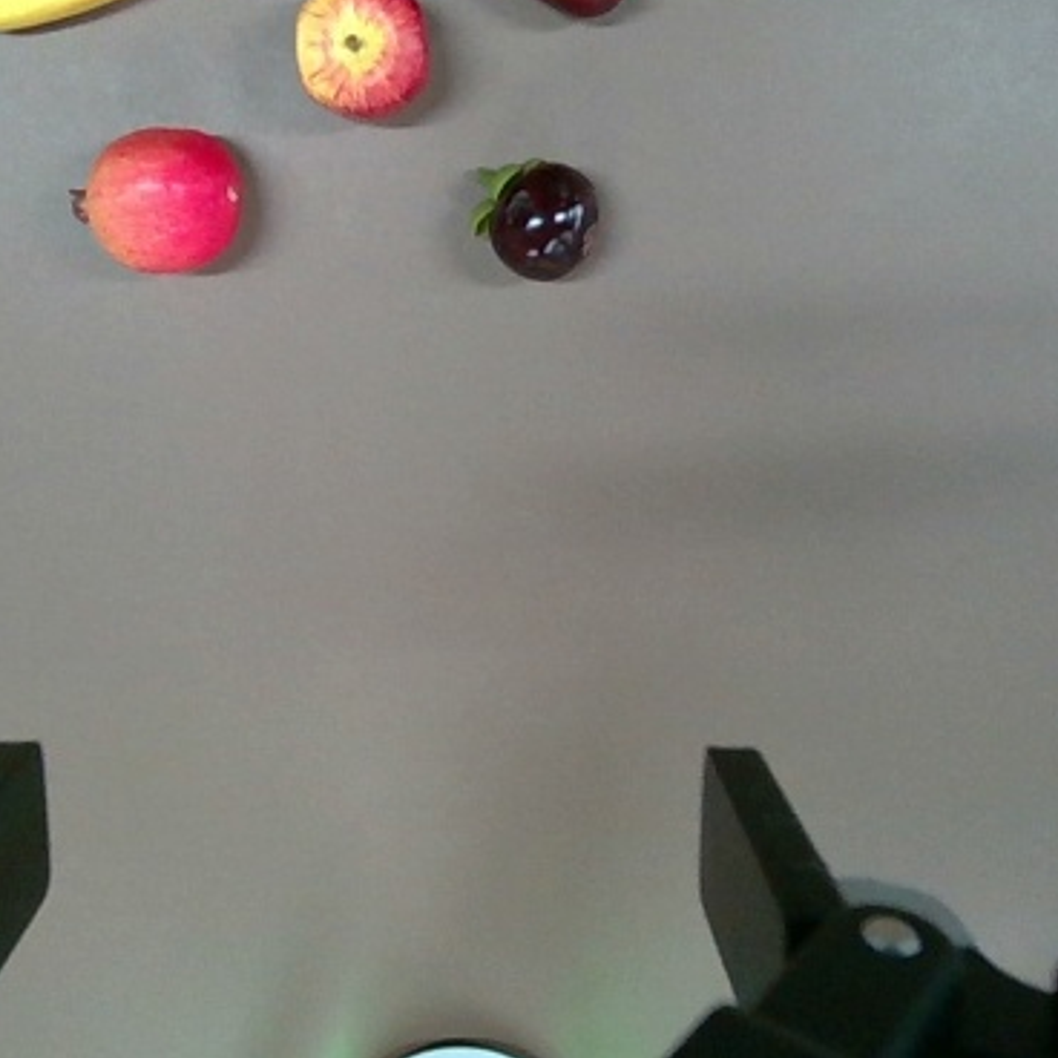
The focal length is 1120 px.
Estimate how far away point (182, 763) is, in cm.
68.1
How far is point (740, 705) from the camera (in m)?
0.67
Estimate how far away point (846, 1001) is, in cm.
9.5
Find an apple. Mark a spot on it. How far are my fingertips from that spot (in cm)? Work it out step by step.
Where the fingertips would meet: pixel (373, 804), depth: about 16.4 cm
Apple: pixel (360, 33), depth: about 54.0 cm
Forward = object depth - fingertip depth = 54.0 - 16.4 = 37.6 cm
Right of the fingertips: about -3.0 cm
Down from the fingertips: about -23.2 cm
Distance = sqrt(forward^2 + right^2 + down^2) = sqrt(37.6^2 + (-3.0)^2 + (-23.2)^2) = 44.3 cm
